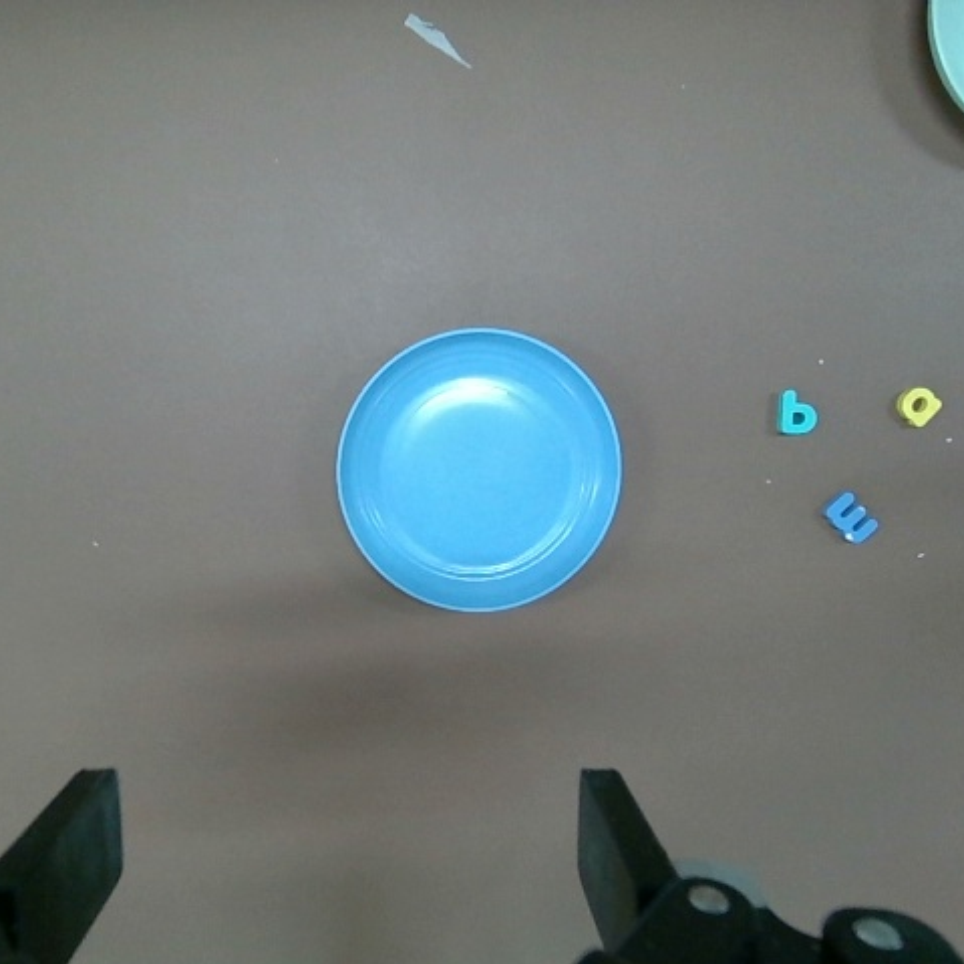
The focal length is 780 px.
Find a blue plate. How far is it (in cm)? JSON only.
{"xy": [477, 457], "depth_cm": 55.6}
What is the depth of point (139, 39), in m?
0.527
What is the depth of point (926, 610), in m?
0.580
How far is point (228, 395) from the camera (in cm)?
55.7
